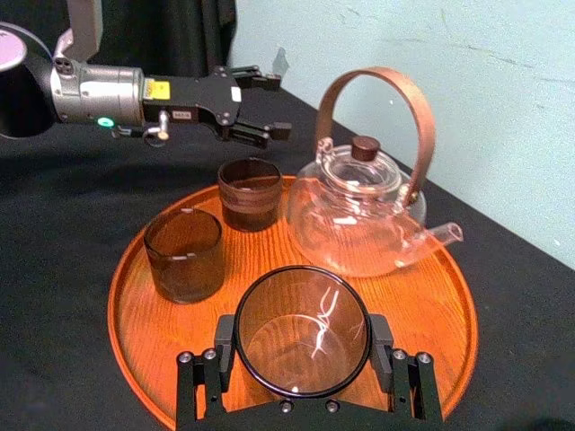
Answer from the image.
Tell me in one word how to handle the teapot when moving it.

Gently

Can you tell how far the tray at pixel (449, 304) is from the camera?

About 0.333 meters from the camera.

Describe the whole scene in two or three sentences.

A round orange tray on a dark surface holds a clear teapot with a looped brown handle and some dark, see-through cups. A gripper in the foreground is at another see-through cup, while a second robot arm reaches in from the left. A pale blue wall stands behind the table on the right.

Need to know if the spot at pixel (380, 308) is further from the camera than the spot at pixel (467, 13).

no

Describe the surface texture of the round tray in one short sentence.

The tray has an orange, wood-like surface with faint grain lines.

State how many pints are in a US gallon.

Eight pints

